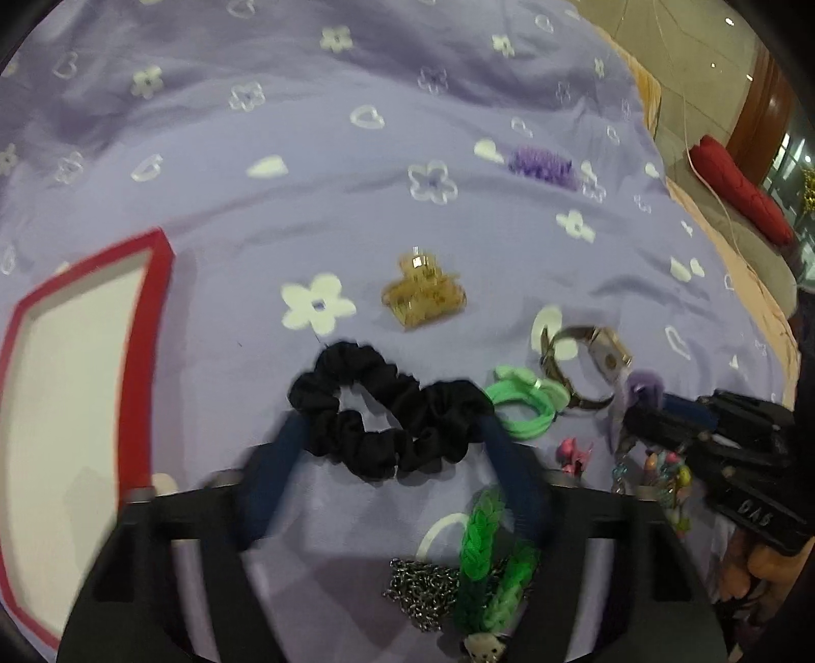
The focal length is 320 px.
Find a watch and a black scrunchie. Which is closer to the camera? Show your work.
Watch: at (609, 355), depth ≈ 16.4 cm
Black scrunchie: at (437, 415), depth ≈ 13.1 cm
Depths: 13.1 < 16.4
Answer: black scrunchie
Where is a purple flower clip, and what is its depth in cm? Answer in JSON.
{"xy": [533, 162], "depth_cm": 26.8}
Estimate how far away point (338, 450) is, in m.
0.13
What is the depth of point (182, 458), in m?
0.12
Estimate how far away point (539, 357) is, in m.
0.17
